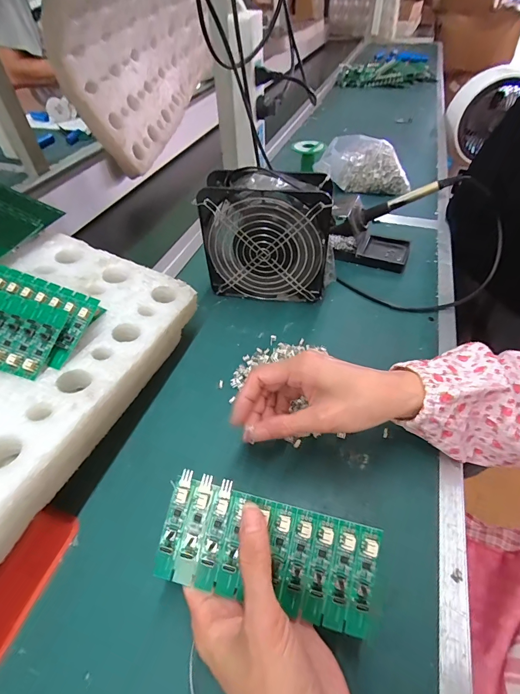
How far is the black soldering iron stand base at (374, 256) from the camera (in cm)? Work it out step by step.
Endpoints: (331, 245), (408, 257)
True size ≈ 12.1 cm
Apparent size = sqrt((408 - 331)^2 + (257 - 245)^2) = 78 px
Focal length ≈ 340 px
Depth = focal length * true size / apparent size = 340 * 12.1 / 78 = 52.7 cm
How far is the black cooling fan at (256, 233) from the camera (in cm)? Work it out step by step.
Endpoints: (199, 222), (332, 222)
True size ≈ 16.7 cm
Apparent size = 332 - 199 = 133 px
Depth = focal length * true size / apparent size = 340 * 16.7 / 133 = 42.7 cm
